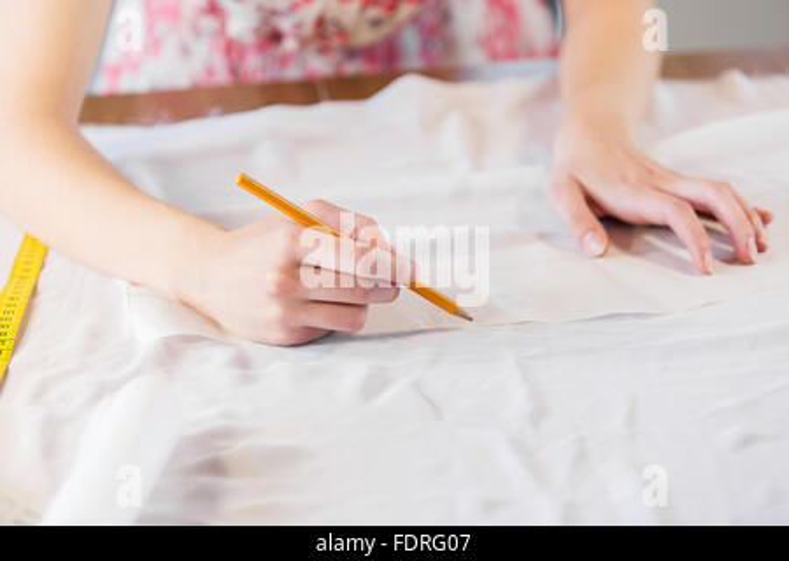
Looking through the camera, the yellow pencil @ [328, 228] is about eighty-five centimetres away.
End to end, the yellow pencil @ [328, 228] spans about sixteen centimetres.
